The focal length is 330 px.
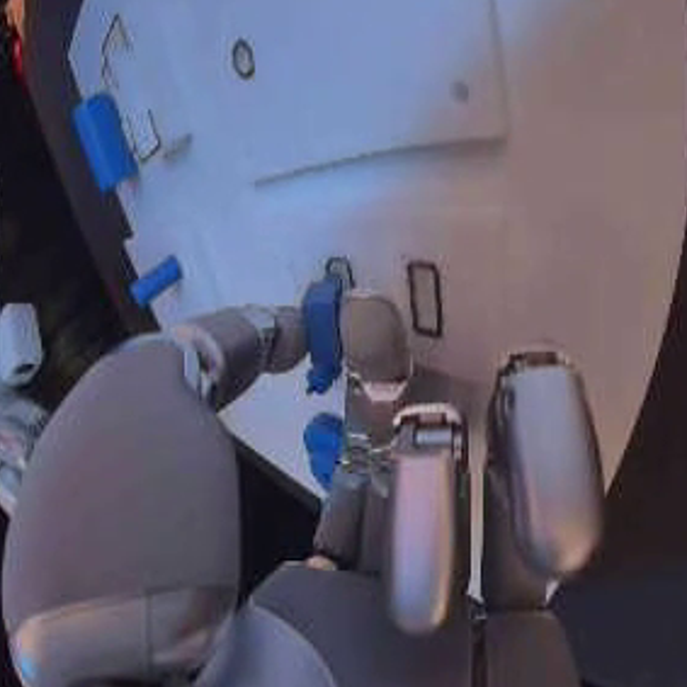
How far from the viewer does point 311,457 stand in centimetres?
21.8

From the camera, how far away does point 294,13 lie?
0.289ft

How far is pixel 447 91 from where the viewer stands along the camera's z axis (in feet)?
0.256

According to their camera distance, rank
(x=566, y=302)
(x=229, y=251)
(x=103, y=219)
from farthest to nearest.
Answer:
(x=103, y=219)
(x=229, y=251)
(x=566, y=302)

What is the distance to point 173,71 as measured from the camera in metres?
0.137

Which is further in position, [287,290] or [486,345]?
[287,290]

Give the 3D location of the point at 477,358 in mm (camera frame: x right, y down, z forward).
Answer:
(49, 4, 115)

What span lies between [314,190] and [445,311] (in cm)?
6.4

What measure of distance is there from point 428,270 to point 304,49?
0.073 m

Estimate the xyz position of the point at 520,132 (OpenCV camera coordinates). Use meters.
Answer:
(0.049, -0.046, 0.077)

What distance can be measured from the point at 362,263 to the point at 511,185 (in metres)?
0.060

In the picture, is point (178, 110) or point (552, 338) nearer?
point (552, 338)

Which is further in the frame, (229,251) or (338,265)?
(229,251)

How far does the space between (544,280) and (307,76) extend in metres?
0.092

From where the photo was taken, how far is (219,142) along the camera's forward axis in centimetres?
14.3

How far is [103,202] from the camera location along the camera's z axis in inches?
11.90

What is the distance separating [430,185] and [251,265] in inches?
4.29

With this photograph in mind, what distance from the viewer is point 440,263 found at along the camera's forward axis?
0.109 metres

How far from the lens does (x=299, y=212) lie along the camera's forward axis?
5.42 inches

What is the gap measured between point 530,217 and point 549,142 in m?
0.018

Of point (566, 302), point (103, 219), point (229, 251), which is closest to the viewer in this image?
point (566, 302)

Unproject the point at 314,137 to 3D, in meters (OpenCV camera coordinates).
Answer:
(-0.009, -0.059, 0.109)

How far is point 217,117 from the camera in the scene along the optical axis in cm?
13.5
